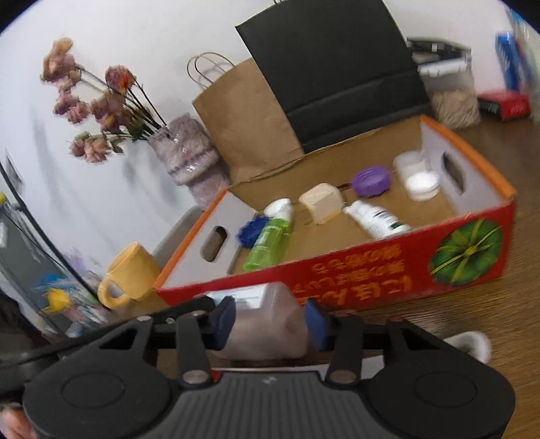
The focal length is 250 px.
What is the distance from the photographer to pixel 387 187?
0.289 meters

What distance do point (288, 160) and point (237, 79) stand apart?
20.6 cm

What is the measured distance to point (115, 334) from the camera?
7.2 cm

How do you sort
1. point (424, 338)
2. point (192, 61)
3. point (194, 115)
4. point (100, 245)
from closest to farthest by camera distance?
point (424, 338) → point (192, 61) → point (194, 115) → point (100, 245)

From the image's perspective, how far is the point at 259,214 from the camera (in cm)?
42.6

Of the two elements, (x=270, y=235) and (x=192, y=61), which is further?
(x=192, y=61)

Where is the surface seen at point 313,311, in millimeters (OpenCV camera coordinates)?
(19, 30, 109)

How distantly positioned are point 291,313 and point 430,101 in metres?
0.404

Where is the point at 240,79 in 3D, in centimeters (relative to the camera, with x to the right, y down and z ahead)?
(-6.0, -33.0, 42.5)

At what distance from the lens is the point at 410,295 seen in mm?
163

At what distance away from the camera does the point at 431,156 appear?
0.253m

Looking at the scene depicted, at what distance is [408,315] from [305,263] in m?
0.090

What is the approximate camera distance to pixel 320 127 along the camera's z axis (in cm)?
40.4

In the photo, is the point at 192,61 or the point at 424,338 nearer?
the point at 424,338

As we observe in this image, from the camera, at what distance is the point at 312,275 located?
0.172m

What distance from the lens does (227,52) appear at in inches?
16.99

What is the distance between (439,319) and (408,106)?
34.8 centimetres

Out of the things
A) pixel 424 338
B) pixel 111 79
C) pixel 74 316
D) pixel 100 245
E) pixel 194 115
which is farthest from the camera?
pixel 74 316

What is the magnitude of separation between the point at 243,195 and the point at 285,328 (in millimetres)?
295

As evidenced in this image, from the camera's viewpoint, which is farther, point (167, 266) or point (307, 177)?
point (307, 177)

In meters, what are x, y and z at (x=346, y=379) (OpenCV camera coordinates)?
(0.019, 0.034, 0.055)

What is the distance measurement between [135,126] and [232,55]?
0.282m

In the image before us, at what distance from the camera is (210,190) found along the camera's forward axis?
592mm
